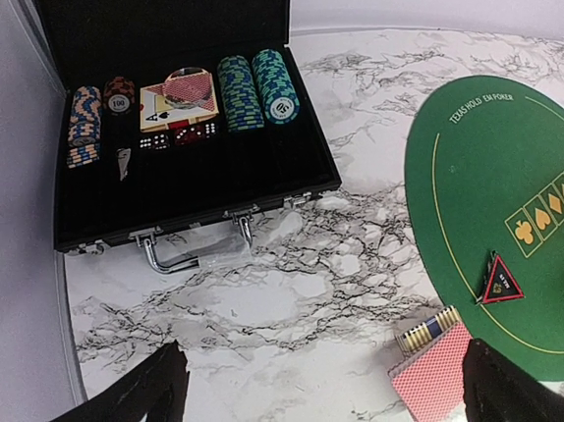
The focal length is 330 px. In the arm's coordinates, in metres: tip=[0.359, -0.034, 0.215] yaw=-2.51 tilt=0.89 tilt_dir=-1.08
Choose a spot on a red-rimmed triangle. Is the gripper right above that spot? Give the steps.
Red-rimmed triangle: pixel (501, 289)
Spot straight below the gripper: (287, 350)
Offset right in the image ≈ 0.233 m
Offset up in the image ≈ 0.049 m
Image right, in the arm's axes = (cos(yaw), sin(yaw)) = (cos(-2.51), sin(-2.51)) = (-0.807, -0.590)
Image up, in the arm's axes = (-sin(yaw), cos(yaw)) = (0.590, -0.807)
Move = offset right × image right + offset up × image up = 0.233 × (-0.807, -0.590) + 0.049 × (0.590, -0.807) = (-0.159, -0.177) m
Target = tip + move = (0.359, -0.034) + (-0.159, -0.177) = (0.200, -0.211) m
Distance to move = √((-0.159)² + (-0.177)²) = 0.238 m
Lined up (within 0.02 m)? 0.238 ≥ 0.02, so no
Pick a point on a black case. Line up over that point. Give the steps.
Black case: pixel (136, 15)
Spot straight below the gripper: (287, 350)
Offset right in the image ≈ -0.191 m
Offset up in the image ≈ 0.318 m
Image right, in the arm's axes = (cos(yaw), sin(yaw)) = (cos(-2.51), sin(-2.51)) = (-0.807, -0.590)
Image up, in the arm's axes = (-sin(yaw), cos(yaw)) = (0.590, -0.807)
Move = offset right × image right + offset up × image up = -0.191 × (-0.807, -0.590) + 0.318 × (0.590, -0.807) = (0.342, -0.144) m
Target = tip + move = (0.359, -0.034) + (0.342, -0.144) = (0.701, -0.178) m
Distance to move = √(0.342² + (-0.144)²) = 0.371 m
Lined up already (within 0.02 m)? 0.371 ≥ 0.02, so no
